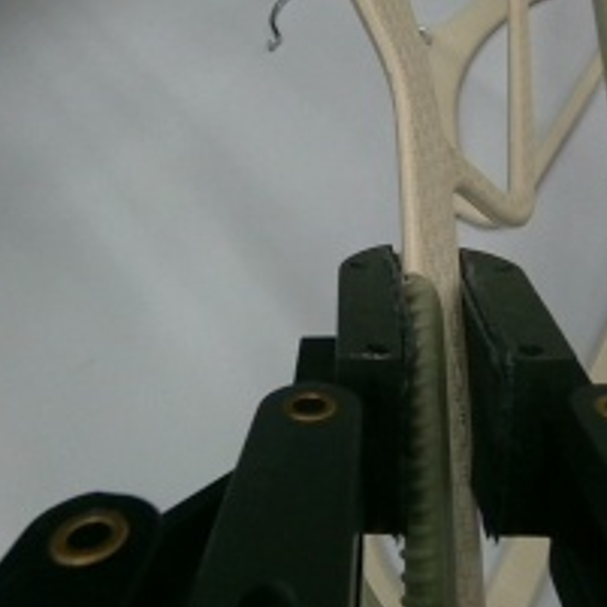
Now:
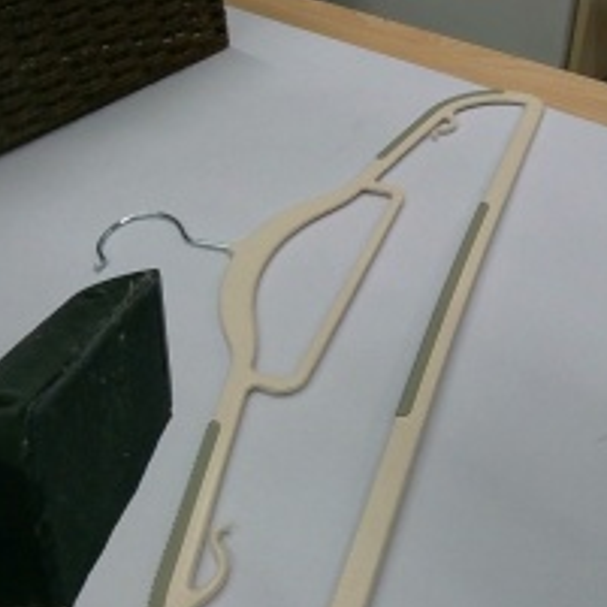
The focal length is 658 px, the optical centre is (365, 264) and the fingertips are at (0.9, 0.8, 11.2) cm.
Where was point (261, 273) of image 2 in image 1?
[469, 62]
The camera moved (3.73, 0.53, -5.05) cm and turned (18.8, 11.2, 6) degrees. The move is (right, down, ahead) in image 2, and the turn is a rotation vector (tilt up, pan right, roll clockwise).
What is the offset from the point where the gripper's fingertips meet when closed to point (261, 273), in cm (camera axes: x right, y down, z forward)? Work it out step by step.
Match in image 1: (469, 62)
Lens distortion: small
With the camera's turn undone = (469, 62) rotated by (-18.8, -11.2, -6) degrees = (327, 282)
Parallax in x = 327 - 261 = 66 px
Pixels from centre = 327 - 365 = -38 px
Depth = (focal length * move right - pixels from centre * move ahead) / parallax = (658 * 3.73 - (-38) * (-5.05)) / 66 = (2454.34 - 191.9) / 66 = 2262.44 / 66 = 34.3 cm
Right of the camera = (x - centre x) * depth / focal length = (261 - 365) * 34.3 / 658 = -5.4 cm
Down from the camera = (y - centre y) * depth / focal length = (273 - 264) * 34.3 / 658 = 0.5 cm
Offset = (right, down, depth) - fingertips = (-5.4, 0.5, 34.3) - (0.9, 0.8, 11.2) = (-6.3, -0.3, 23.1) cm
Between the fingers? no
